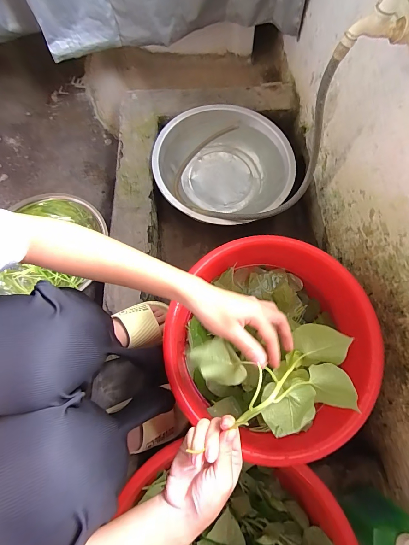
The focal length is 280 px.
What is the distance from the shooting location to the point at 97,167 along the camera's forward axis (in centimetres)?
96.8

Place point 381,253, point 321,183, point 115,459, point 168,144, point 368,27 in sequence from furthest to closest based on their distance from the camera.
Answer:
1. point 168,144
2. point 321,183
3. point 381,253
4. point 368,27
5. point 115,459

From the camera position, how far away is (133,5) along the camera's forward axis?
80.6cm

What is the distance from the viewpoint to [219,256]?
507 millimetres

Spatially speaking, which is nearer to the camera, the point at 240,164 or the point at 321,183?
the point at 321,183

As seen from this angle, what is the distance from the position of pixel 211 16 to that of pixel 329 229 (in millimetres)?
814

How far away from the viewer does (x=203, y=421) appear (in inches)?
12.24

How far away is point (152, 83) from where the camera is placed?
112.4 cm

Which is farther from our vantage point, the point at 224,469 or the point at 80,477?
the point at 224,469

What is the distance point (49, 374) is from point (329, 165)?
2.544 feet

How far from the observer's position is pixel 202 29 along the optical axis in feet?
3.03

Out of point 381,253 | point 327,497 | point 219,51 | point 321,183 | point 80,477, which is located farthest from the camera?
point 219,51

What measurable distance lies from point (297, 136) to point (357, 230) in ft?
1.56

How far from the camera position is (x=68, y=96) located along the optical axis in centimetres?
107.6

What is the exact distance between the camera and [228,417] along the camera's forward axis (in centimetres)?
29.4

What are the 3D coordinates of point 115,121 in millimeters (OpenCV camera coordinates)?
(-329, -564, 1024)

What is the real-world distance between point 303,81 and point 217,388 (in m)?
0.95

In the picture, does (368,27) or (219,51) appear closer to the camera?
(368,27)

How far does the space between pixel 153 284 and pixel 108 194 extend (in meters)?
0.74

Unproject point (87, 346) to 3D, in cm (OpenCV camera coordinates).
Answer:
(-11.4, 7.2, 27.8)

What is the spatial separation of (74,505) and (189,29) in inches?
46.40

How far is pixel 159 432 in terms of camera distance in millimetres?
569

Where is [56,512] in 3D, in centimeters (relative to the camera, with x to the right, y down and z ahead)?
(-11.0, 17.8, 21.6)
